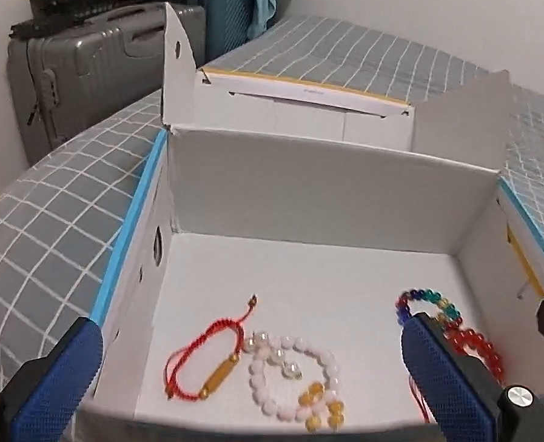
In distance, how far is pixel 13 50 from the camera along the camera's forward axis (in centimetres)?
57.2

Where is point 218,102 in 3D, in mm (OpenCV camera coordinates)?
(-76, -170, 511)

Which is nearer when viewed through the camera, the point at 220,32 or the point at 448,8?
the point at 220,32

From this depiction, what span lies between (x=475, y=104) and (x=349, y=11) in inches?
38.68

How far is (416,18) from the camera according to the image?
1.085 metres

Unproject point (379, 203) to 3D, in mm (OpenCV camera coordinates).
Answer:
(105, -17, 354)

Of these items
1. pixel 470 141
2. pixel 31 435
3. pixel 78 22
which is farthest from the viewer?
pixel 78 22

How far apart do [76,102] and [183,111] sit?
35.1 cm

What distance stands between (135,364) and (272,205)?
19.0 cm

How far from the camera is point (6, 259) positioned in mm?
304

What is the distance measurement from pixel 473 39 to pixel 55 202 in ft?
4.289

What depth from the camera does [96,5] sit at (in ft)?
2.146

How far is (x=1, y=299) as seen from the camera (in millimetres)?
277

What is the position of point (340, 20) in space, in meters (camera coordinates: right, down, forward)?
(0.249, -0.702, 1.165)

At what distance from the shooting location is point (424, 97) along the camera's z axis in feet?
2.888

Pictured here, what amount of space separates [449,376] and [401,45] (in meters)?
1.231

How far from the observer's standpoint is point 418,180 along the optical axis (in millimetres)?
337

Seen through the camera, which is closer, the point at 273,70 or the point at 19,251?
the point at 19,251

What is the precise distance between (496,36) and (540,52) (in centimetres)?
17.6

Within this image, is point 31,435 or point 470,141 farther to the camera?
point 470,141

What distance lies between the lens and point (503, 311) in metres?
0.307

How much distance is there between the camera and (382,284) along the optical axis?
0.358m

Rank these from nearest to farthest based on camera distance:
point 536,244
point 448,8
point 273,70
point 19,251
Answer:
point 536,244
point 19,251
point 273,70
point 448,8
